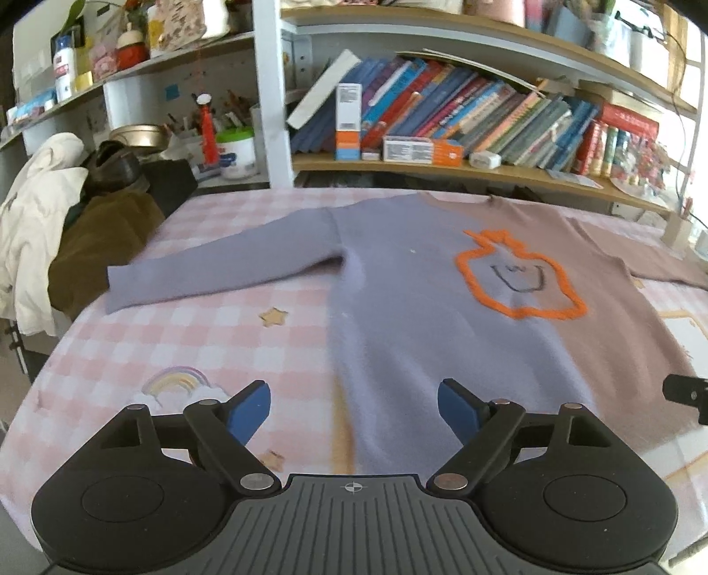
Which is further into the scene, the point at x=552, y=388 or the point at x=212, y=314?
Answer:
the point at x=212, y=314
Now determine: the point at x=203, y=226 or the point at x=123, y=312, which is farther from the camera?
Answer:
the point at x=203, y=226
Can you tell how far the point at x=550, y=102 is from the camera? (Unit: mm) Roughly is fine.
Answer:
486 mm
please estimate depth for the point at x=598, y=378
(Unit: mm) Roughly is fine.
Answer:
226 mm
